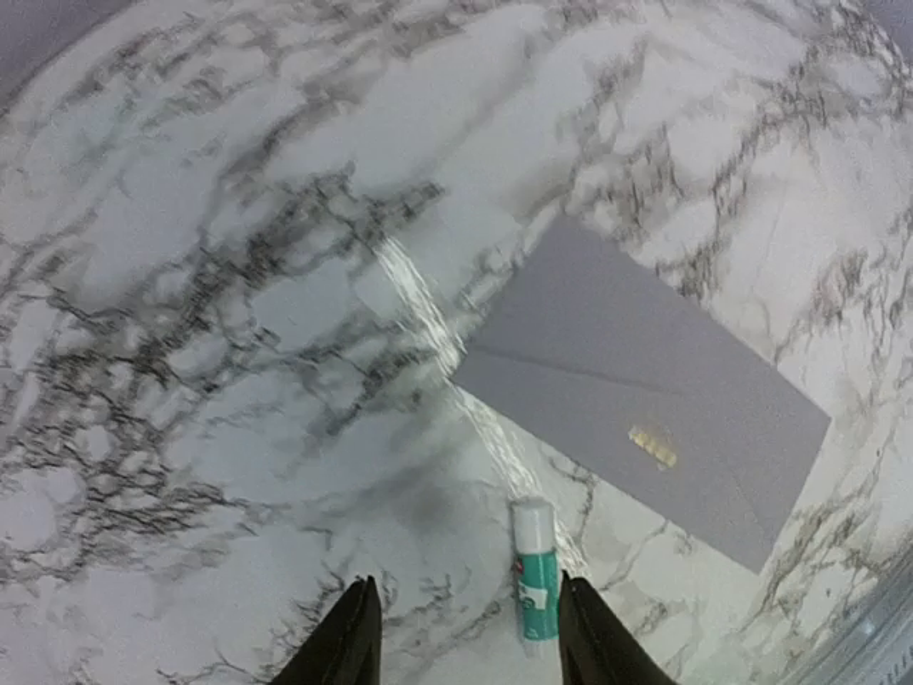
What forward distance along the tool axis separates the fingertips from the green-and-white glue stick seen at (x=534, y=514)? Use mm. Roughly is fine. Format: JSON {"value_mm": 111}
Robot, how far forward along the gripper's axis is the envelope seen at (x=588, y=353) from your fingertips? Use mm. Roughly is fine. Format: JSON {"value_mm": 160}
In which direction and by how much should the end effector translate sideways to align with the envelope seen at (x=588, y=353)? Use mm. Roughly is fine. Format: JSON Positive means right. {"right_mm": 62}
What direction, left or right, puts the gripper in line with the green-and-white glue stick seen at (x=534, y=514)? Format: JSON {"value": "right"}
